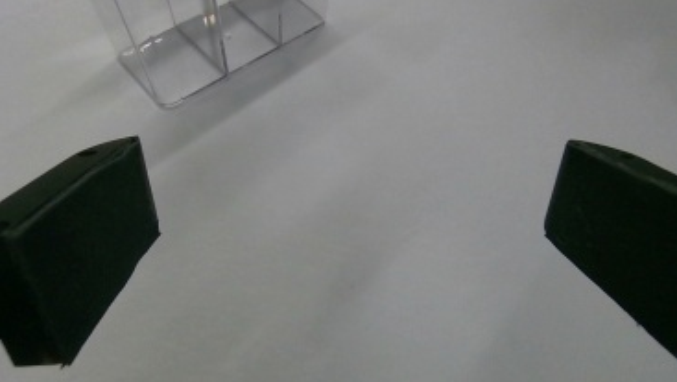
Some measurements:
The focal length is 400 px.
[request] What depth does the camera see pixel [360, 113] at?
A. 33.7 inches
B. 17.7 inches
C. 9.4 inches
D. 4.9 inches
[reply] C. 9.4 inches
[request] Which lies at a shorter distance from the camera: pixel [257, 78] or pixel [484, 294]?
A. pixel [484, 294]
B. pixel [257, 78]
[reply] A. pixel [484, 294]
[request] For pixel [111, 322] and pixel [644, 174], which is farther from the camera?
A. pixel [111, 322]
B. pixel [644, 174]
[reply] A. pixel [111, 322]
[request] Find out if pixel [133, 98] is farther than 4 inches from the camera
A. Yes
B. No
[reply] A. Yes
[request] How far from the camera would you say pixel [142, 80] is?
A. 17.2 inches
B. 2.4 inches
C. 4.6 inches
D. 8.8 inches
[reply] D. 8.8 inches
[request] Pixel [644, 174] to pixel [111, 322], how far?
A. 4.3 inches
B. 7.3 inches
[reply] B. 7.3 inches
